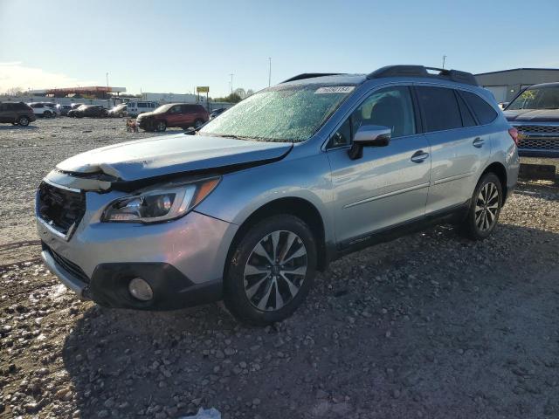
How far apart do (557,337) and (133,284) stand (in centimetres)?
286

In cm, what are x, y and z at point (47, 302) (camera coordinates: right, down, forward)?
(-186, 75, 356)

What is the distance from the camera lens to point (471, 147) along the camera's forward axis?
15.0 feet

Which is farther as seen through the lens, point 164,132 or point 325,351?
point 164,132

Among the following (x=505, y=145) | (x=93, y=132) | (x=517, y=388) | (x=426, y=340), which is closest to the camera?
(x=517, y=388)

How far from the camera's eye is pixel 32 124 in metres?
33.7

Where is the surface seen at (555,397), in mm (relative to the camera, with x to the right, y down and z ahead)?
(1513, 1034, 2432)

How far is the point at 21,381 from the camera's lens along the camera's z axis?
8.52ft

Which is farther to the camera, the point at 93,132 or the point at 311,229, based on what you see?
the point at 93,132

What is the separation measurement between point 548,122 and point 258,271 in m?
7.61

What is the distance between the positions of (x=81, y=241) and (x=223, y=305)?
1.21m

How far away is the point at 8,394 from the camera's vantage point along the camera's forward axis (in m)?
2.50

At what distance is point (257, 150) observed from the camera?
10.0 feet

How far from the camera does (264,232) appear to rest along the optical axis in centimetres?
294

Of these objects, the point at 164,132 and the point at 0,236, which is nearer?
the point at 0,236

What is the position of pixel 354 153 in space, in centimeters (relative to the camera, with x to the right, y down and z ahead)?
(57, -43, 339)

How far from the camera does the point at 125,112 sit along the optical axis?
49.6 m

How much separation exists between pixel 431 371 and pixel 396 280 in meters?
1.38

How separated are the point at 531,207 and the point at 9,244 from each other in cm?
705

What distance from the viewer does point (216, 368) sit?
2711mm

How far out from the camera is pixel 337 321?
327cm

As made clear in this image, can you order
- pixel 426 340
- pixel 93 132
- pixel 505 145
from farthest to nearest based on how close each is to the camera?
1. pixel 93 132
2. pixel 505 145
3. pixel 426 340

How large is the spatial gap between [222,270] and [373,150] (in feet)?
5.31
